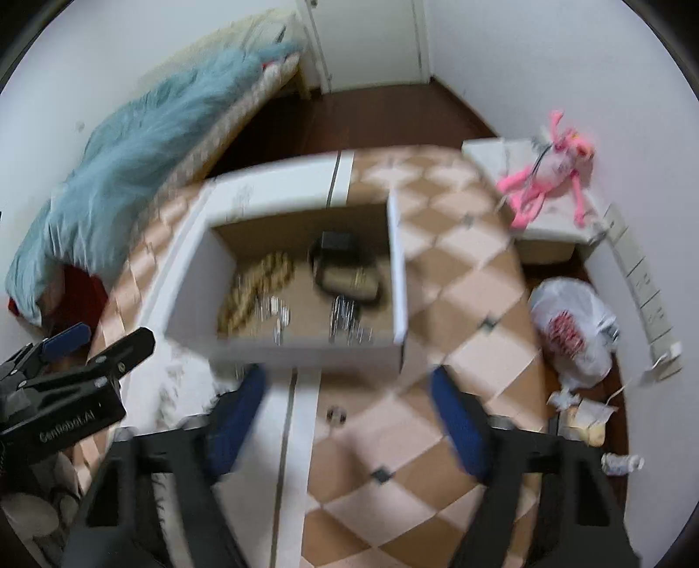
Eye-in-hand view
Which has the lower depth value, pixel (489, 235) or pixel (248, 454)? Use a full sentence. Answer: For pixel (489, 235) versus pixel (248, 454), closer to the camera is pixel (248, 454).
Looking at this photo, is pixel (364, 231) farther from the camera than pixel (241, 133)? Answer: No
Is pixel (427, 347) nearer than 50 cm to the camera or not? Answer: Yes
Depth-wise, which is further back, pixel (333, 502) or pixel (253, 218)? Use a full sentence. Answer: Of pixel (333, 502) and pixel (253, 218), the more distant from the viewpoint is pixel (253, 218).
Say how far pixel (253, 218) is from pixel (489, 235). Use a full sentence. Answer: The distance of pixel (253, 218) from pixel (489, 235) is about 23.1 cm.
